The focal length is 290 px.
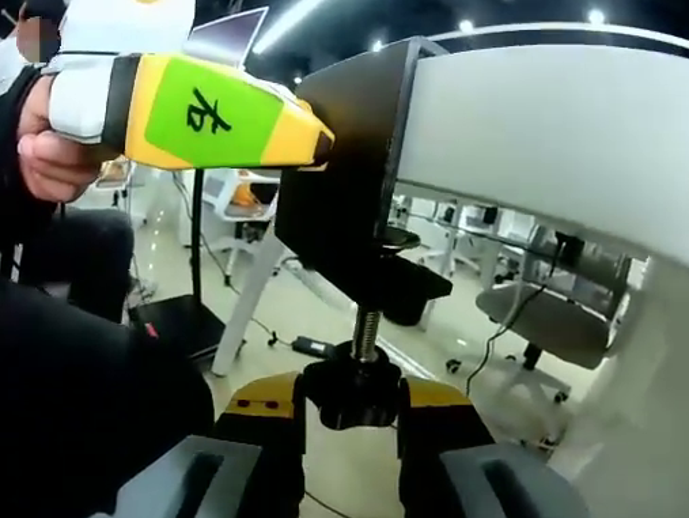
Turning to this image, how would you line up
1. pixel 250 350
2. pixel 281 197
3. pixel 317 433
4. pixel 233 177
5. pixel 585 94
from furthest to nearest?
pixel 233 177, pixel 250 350, pixel 317 433, pixel 281 197, pixel 585 94

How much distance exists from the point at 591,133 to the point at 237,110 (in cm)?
6.7

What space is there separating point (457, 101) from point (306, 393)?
10.2cm

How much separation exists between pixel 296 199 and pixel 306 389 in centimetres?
6.8

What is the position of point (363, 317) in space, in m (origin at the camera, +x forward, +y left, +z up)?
(0.091, -0.006, -0.019)

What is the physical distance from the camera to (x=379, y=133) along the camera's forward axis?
4.8cm

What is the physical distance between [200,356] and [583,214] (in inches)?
40.36

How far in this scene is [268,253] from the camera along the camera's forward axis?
72.8 centimetres

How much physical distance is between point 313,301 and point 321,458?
38.00 inches

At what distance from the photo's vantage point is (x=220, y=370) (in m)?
0.860

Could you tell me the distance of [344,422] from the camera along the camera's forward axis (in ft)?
0.290

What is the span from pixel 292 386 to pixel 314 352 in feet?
3.509

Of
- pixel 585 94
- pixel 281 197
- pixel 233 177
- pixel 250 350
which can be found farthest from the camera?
pixel 233 177

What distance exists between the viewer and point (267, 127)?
0.164ft

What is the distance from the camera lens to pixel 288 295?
1567mm

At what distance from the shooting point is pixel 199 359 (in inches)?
33.06

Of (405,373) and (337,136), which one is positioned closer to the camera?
(337,136)

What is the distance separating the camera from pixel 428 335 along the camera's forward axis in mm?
1408

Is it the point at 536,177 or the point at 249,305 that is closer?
the point at 536,177

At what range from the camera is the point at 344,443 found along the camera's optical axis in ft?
2.402

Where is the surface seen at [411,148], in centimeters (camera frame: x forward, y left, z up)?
(4.6, -1.1, 1.9)

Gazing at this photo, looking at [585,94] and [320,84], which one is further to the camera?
[320,84]

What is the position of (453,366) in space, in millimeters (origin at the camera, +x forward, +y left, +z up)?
(1127, -466, -477)
